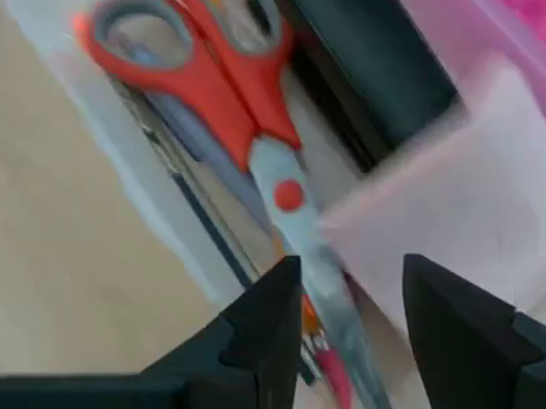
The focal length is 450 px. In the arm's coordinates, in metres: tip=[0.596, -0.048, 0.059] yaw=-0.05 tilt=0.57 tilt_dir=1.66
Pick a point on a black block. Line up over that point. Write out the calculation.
Black block: at (357, 47)
Where the gripper would land: (358, 280)
Error right in the image ≈ 0.001 m
Error up in the image ≈ 0.065 m
Image right, in the arm's axes = (cos(yaw), sin(yaw)) = (cos(-0.05), sin(-0.05)) = (0.999, -0.050)
Image up, in the arm's axes = (-sin(yaw), cos(yaw)) = (0.050, 0.999)
Move = error right · image right + error up · image up = 0.001 · (0.999, -0.050) + 0.065 · (0.050, 0.999) = (0.004, 0.065) m
Goal = tip + move = (0.596, -0.048) + (0.004, 0.065) = (0.600, 0.017) m
Length of the move = √(0.004² + 0.065²) = 0.065 m
Lined up before the move (within 0.02 m)? 0.065 ≥ 0.02, so no
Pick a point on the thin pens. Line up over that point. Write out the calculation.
Thin pens: at (181, 172)
Where the gripper would land: (358, 280)
Error right in the image ≈ -0.065 m
Error up in the image ≈ 0.041 m
Image right, in the arm's axes = (cos(yaw), sin(yaw)) = (cos(-0.05), sin(-0.05)) = (0.999, -0.050)
Image up, in the arm's axes = (-sin(yaw), cos(yaw)) = (0.050, 0.999)
Move = error right · image right + error up · image up = -0.065 · (0.999, -0.050) + 0.041 · (0.050, 0.999) = (-0.063, 0.044) m
Goal = tip + move = (0.596, -0.048) + (-0.063, 0.044) = (0.533, -0.004) m
Length of the move = √((-0.063)² + 0.044²) = 0.077 m
Lined up before the move (within 0.02 m)? 0.077 ≥ 0.02, so no
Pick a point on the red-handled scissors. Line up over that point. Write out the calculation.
Red-handled scissors: at (243, 101)
Where the gripper would land: (358, 280)
Error right in the image ≈ -0.036 m
Error up in the image ≈ 0.058 m
Image right, in the arm's axes = (cos(yaw), sin(yaw)) = (cos(-0.05), sin(-0.05)) = (0.999, -0.050)
Image up, in the arm's axes = (-sin(yaw), cos(yaw)) = (0.050, 0.999)
Move = error right · image right + error up · image up = -0.036 · (0.999, -0.050) + 0.058 · (0.050, 0.999) = (-0.033, 0.060) m
Goal = tip + move = (0.596, -0.048) + (-0.033, 0.060) = (0.563, 0.012) m
Length of the move = √((-0.033)² + 0.060²) = 0.068 m
Lined up before the move (within 0.02 m)? 0.068 ≥ 0.02, so no
